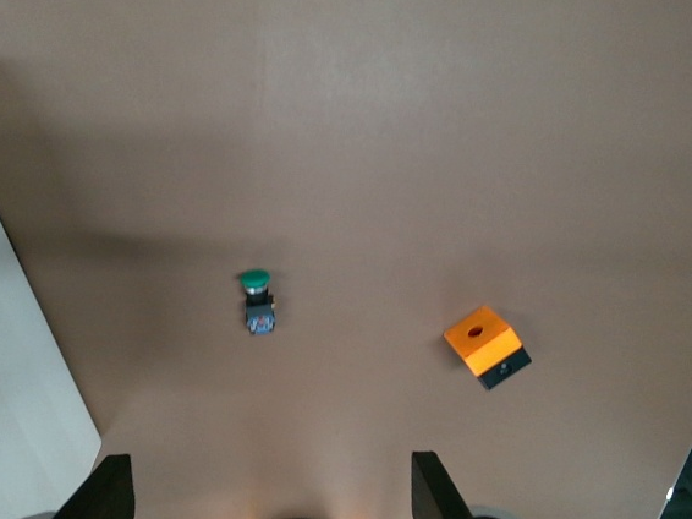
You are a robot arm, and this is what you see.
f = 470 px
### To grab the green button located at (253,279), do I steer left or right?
My answer: left.

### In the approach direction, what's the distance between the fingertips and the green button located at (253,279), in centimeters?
Estimated 43.5 cm.

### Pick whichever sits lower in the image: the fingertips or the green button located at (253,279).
In the image, the fingertips appear lower than the green button located at (253,279).

